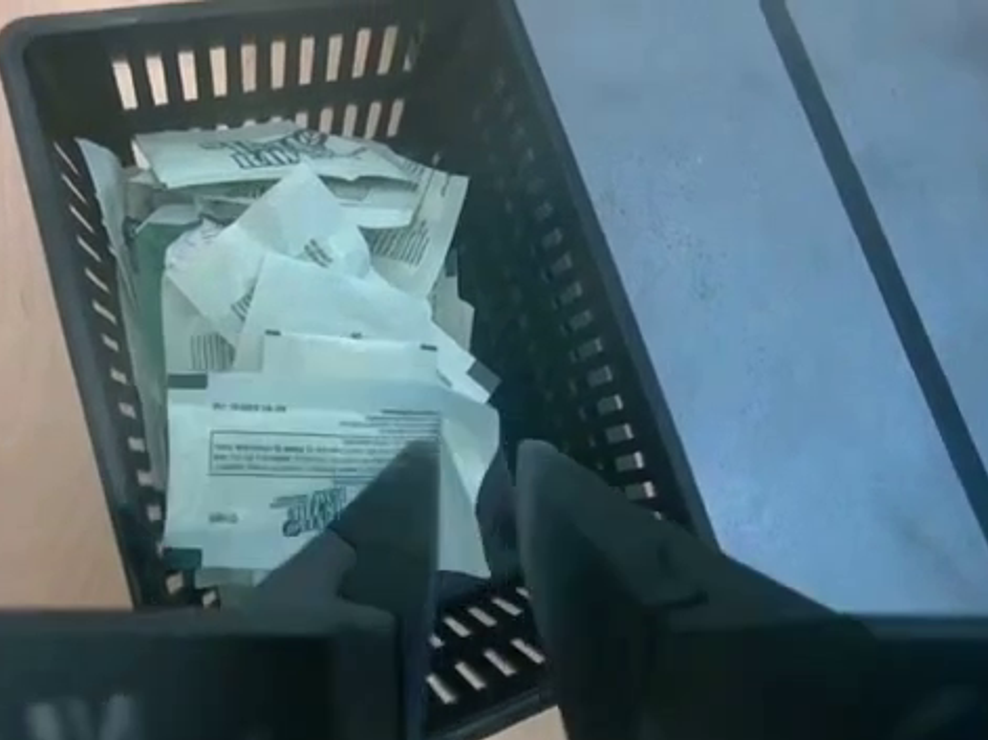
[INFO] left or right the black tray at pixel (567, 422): right
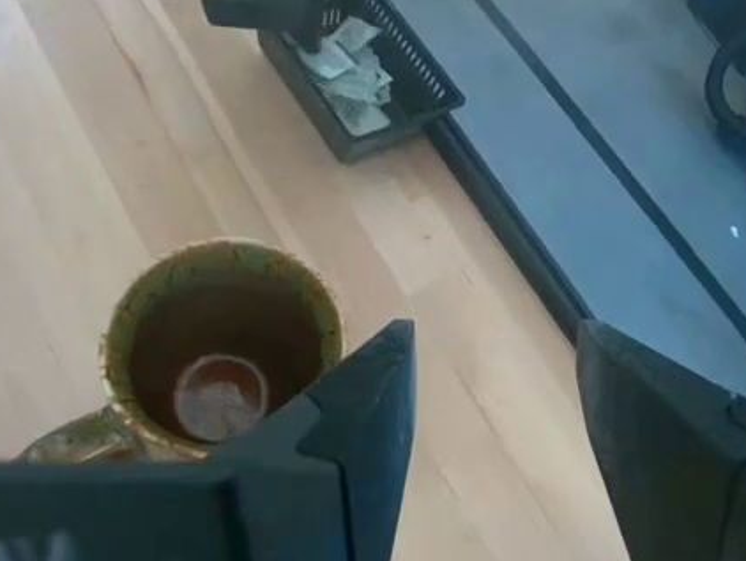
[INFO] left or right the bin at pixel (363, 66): left
